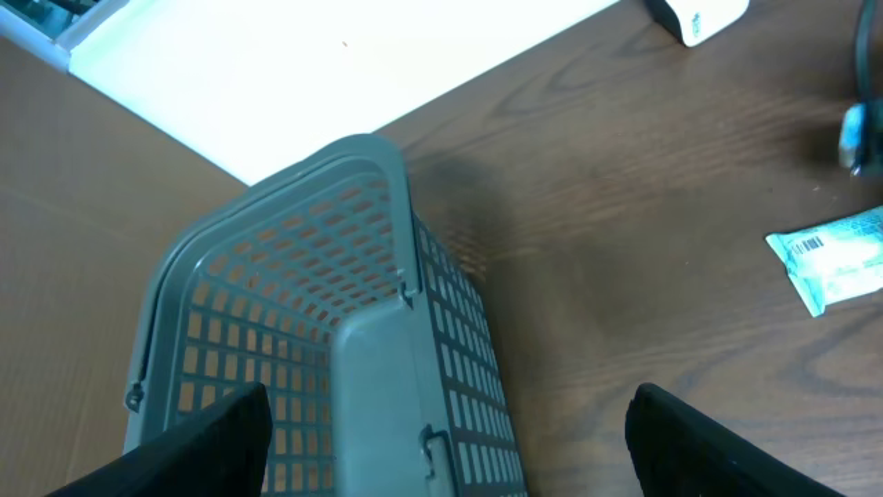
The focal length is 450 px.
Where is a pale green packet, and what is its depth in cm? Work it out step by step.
Location: (829, 254)
Endpoints: (824, 225), (843, 300)
Apparent size = √((843 − 824)² + (300 − 225)²) = 77 px
Real size ≈ 7.6 cm
Distance from the camera = focal length × real size ÷ apparent size = 450 × 7.6 ÷ 77 = 44.4 cm
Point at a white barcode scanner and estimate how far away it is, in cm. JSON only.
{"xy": [694, 20], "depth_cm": 55.3}
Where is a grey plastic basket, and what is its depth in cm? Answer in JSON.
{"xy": [311, 303], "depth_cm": 57.5}
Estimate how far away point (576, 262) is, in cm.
54.6
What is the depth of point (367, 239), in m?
0.49
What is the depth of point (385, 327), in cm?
60.7
